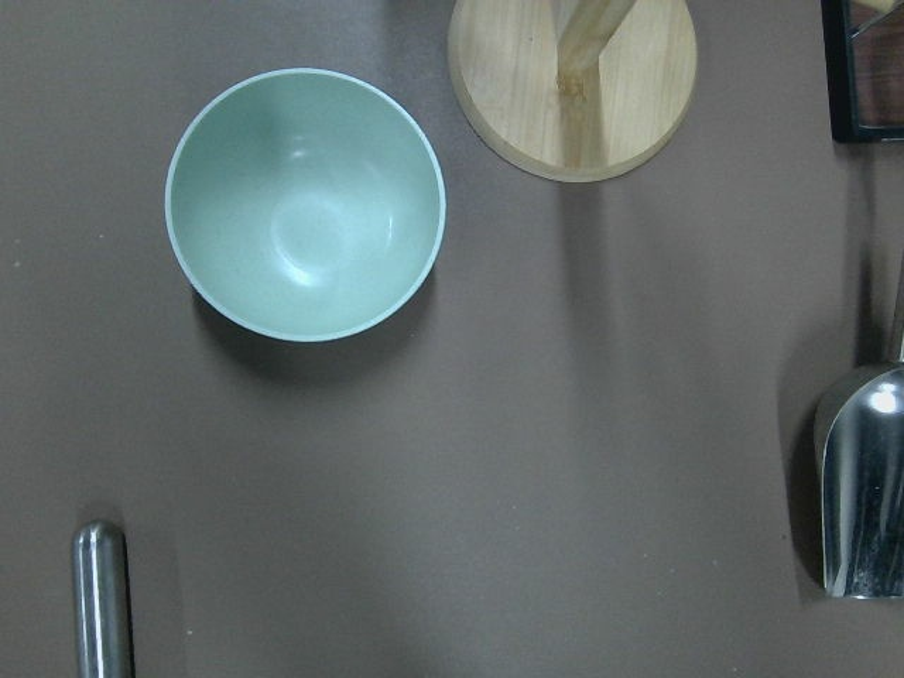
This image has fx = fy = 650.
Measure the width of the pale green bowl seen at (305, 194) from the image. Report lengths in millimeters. ~133 millimeters
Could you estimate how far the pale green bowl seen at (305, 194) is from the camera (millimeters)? ~362 millimeters
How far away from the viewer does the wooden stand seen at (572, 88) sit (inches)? ~14.9 inches
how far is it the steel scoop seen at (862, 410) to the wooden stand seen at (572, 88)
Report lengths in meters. ~0.240 meters
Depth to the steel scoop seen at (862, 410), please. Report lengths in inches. ~13.9 inches
